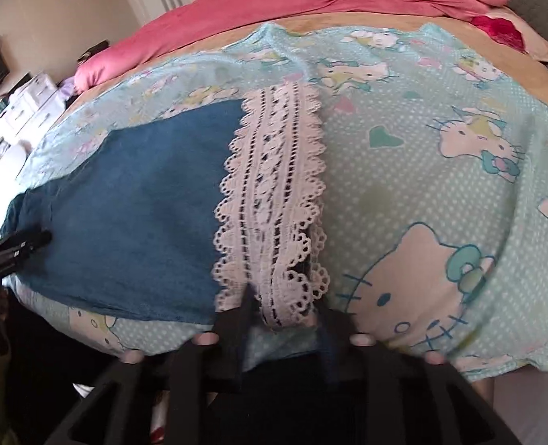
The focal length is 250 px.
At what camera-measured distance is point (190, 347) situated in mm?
70

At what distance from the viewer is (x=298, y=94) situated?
190 millimetres

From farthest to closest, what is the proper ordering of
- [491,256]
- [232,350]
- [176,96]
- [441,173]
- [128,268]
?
[176,96] → [128,268] → [441,173] → [491,256] → [232,350]

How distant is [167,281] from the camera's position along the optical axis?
149 millimetres

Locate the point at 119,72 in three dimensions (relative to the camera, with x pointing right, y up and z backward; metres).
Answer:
(-0.574, 0.559, -0.653)

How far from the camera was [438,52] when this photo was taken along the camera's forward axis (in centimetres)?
26.1

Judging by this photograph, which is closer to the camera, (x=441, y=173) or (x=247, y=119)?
(x=441, y=173)

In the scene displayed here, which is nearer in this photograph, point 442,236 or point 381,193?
point 442,236

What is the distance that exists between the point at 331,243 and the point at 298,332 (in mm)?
52

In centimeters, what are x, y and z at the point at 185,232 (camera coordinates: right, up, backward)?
(-6.2, -0.7, -16.3)

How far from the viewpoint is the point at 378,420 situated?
0.133 feet

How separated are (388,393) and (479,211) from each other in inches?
5.34

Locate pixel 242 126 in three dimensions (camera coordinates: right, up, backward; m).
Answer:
(-0.027, 0.081, -0.197)

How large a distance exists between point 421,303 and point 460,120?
18.4cm

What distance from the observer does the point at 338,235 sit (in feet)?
0.44

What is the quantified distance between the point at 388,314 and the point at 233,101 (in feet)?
0.77

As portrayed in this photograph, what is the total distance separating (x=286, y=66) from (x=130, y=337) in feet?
1.21

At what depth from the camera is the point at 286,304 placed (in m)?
0.11

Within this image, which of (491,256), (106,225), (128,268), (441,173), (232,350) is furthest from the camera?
(106,225)

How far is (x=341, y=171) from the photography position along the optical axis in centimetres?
15.5

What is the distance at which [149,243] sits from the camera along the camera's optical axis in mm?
168

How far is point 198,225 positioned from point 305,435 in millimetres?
147

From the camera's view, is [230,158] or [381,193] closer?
[381,193]
